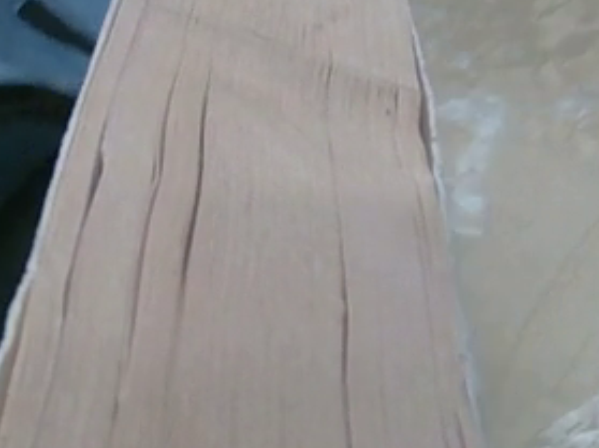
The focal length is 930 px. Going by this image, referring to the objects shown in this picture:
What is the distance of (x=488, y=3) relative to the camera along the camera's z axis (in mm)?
398

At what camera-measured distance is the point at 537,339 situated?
35.9cm

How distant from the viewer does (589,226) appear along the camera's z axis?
364 mm

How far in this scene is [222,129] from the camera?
87mm

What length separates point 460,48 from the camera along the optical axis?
39.7 cm

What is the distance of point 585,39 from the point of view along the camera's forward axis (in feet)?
1.257

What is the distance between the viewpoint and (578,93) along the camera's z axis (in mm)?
379

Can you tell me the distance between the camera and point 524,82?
0.385 metres

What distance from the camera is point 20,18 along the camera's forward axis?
0.402 meters
